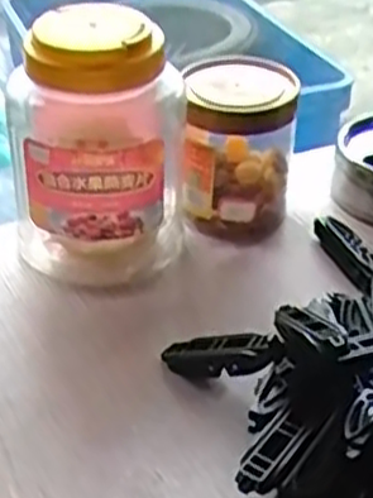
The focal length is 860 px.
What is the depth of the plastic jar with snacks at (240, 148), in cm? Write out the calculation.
Endpoints: (240, 55), (240, 242)
Actual size ≈ 13.8 cm
Size in pixels = 242 - 55 = 187 px
Depth = focal length × actual size / size in pixels = 860 × 13.8 / 187 = 63.5 cm
